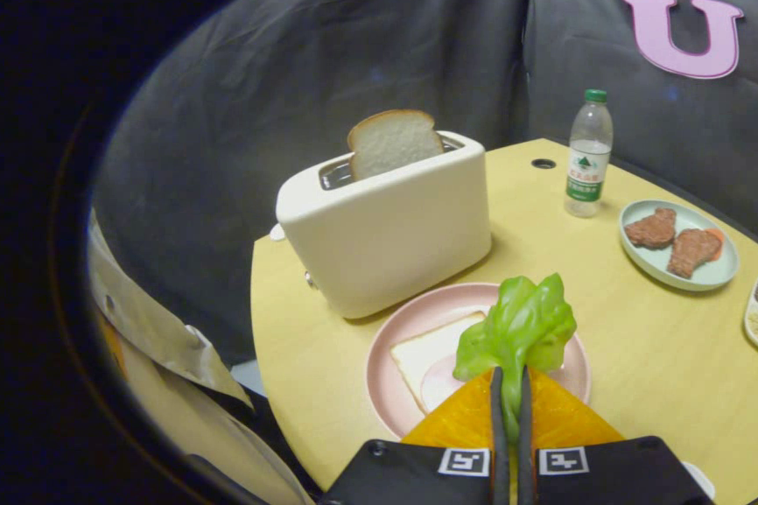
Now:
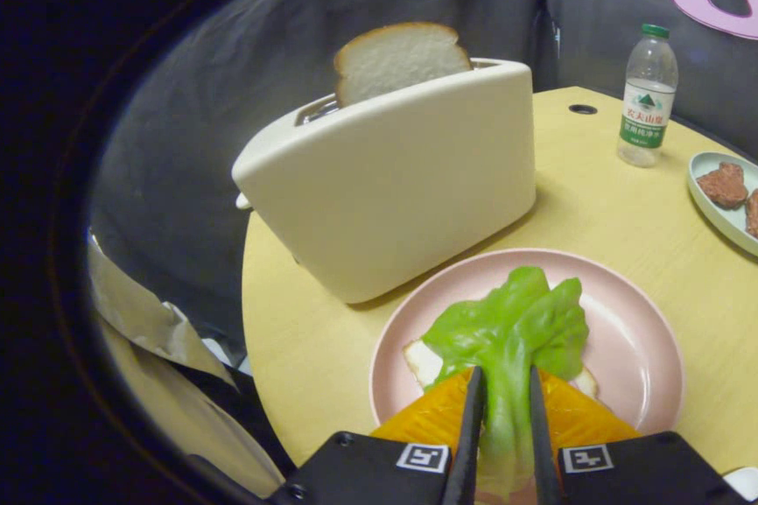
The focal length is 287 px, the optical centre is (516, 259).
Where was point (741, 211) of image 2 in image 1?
[668, 249]
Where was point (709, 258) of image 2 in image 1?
[629, 290]
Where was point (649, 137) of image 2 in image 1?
[588, 193]
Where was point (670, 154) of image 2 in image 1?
[610, 204]
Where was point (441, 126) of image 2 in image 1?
[421, 198]
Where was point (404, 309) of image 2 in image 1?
[388, 325]
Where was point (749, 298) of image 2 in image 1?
[664, 320]
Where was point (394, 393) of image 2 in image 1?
[381, 380]
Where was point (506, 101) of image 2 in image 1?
[467, 177]
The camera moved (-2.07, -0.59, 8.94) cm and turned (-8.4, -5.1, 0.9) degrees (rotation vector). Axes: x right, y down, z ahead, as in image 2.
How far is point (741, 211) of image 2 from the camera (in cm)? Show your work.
In image 1: (668, 249)
Lens distortion: too large to triangulate
Estimated depth ≈ 27.4 cm
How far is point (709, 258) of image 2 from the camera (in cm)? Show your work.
In image 1: (629, 290)
Lens distortion: too large to triangulate
Estimated depth ≈ 24.3 cm
